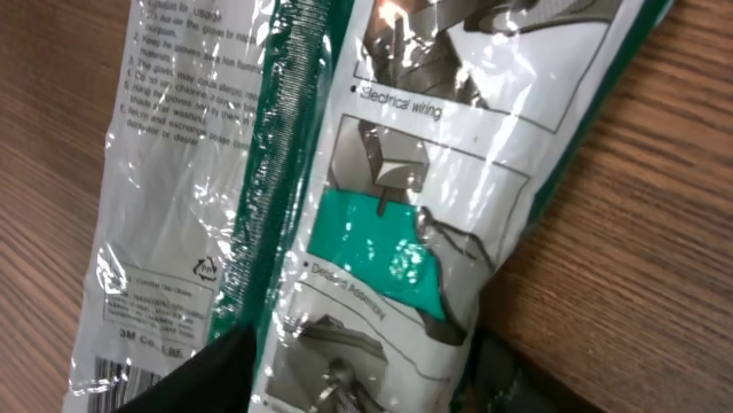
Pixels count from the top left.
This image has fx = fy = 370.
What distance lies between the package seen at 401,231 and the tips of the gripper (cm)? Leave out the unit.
3.5

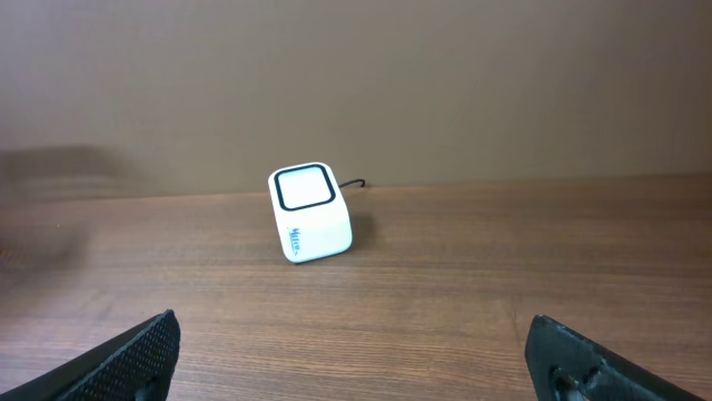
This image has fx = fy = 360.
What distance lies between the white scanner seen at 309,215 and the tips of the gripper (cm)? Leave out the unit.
35.2

